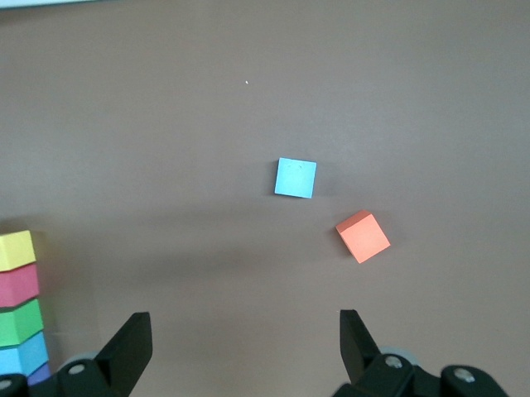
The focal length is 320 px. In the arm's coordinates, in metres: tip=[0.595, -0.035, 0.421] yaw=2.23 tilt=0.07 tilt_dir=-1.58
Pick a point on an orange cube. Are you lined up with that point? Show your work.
Orange cube: pixel (361, 233)
Spot straight below the gripper: (271, 215)
Error right in the image ≈ 0.149 m
Error up in the image ≈ -0.025 m
Image right, in the arm's axes = (cos(yaw), sin(yaw)) = (cos(2.23), sin(2.23)) = (-0.612, 0.790)
Image up, in the arm's axes = (-sin(yaw), cos(yaw)) = (-0.790, -0.612)
Move = error right × image right + error up × image up = 0.149 × (-0.612, 0.790) + (-0.025) × (-0.790, -0.612) = (-0.071, 0.133) m
Goal = tip + move = (0.595, -0.035) + (-0.071, 0.133) = (0.524, 0.098) m
Length of the move = √((-0.071)² + 0.133²) = 0.151 m
Lined up (within 0.02 m)? 0.151 ≥ 0.02, so no
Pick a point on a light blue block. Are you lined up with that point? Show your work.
Light blue block: pixel (295, 178)
Spot straight below the gripper: (271, 215)
Error right in the image ≈ 0.041 m
Error up in the image ≈ 0.067 m
Image right, in the arm's axes = (cos(yaw), sin(yaw)) = (cos(2.23), sin(2.23)) = (-0.612, 0.790)
Image up, in the arm's axes = (-sin(yaw), cos(yaw)) = (-0.790, -0.612)
Move = error right × image right + error up × image up = 0.041 × (-0.612, 0.790) + 0.067 × (-0.790, -0.612) = (-0.078, -0.009) m
Goal = tip + move = (0.595, -0.035) + (-0.078, -0.009) = (0.517, -0.044) m
Length of the move = √((-0.078)² + (-0.009)²) = 0.079 m
Lined up (within 0.02 m)? 0.079 ≥ 0.02, so no
